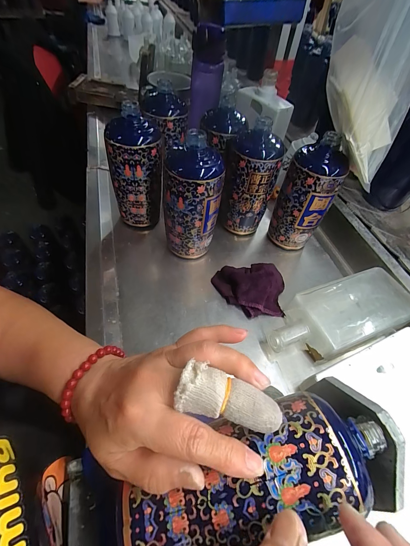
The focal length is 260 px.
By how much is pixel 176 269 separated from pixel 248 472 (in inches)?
12.52

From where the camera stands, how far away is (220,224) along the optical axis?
1.602ft

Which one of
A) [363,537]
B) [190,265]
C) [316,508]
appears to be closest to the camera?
[363,537]

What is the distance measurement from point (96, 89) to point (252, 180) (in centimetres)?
65.4

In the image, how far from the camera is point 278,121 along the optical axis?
0.47 m

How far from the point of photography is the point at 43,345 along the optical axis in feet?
0.75

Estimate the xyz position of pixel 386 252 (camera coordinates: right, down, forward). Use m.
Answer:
(0.311, -0.035, 0.447)

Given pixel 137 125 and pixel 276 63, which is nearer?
pixel 137 125

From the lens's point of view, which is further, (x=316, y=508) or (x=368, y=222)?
(x=368, y=222)

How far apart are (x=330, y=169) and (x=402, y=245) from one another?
23.0cm

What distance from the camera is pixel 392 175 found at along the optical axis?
1.691ft

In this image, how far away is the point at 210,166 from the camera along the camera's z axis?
1.089 ft

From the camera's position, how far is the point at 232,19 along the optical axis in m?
0.40

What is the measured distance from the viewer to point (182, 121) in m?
0.45

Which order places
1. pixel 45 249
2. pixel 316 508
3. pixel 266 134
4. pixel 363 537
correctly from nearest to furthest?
pixel 363 537 < pixel 316 508 < pixel 266 134 < pixel 45 249

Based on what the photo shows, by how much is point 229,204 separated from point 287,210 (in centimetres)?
9.8

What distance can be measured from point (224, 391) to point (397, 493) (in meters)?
0.16

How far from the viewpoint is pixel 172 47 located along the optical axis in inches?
33.53

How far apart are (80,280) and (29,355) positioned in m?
0.69

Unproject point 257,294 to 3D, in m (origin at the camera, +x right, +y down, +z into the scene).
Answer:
(0.079, 0.032, 0.389)

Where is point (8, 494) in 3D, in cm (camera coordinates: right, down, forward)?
(-13.7, 15.5, 18.2)

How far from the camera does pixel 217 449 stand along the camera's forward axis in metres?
0.15

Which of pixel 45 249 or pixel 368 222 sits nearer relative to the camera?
pixel 368 222
